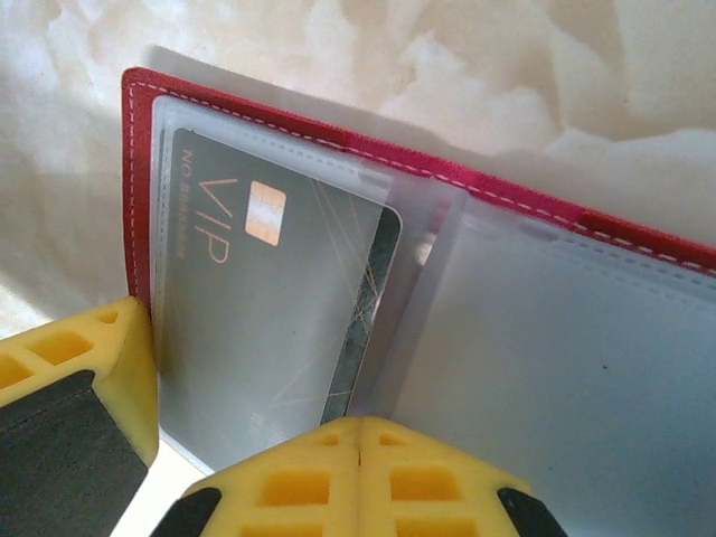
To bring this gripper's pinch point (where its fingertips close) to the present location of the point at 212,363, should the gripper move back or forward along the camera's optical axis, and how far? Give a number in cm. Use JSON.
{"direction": "forward", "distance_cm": 2.2}

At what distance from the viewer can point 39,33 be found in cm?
12.1

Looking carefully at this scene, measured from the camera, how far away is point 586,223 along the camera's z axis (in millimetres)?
70

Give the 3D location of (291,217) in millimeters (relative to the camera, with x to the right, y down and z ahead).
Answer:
(-14, -12, 93)

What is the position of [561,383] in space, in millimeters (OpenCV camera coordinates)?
(36, 20, 78)

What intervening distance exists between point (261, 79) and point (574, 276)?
0.239 ft

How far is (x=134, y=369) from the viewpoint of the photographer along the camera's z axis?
0.100 meters

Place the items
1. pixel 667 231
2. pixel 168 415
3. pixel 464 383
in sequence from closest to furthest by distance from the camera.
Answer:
pixel 667 231 → pixel 464 383 → pixel 168 415

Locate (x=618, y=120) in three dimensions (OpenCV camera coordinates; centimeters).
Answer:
(3.9, -2.3, 6.6)

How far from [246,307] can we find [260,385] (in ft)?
0.069

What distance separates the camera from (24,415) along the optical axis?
75mm

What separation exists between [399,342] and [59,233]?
0.393 feet

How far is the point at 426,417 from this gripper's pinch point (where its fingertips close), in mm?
15

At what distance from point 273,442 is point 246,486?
51 mm

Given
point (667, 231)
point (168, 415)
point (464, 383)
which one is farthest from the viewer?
point (168, 415)

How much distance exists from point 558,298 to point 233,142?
0.071m

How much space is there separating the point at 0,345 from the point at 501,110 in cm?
10.7

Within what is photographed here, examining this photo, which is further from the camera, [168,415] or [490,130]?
[168,415]

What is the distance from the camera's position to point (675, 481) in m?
0.074

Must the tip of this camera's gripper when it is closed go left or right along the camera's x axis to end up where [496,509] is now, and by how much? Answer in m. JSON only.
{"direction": "right", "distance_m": 0.018}

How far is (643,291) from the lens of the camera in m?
0.069

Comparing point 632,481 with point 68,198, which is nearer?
point 632,481

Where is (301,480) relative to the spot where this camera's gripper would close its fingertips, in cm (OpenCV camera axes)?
(-1.0, -0.1, -2.1)

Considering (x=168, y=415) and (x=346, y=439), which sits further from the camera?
(x=168, y=415)

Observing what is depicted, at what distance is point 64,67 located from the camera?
120mm

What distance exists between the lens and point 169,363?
0.124 metres

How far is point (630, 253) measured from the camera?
69 mm
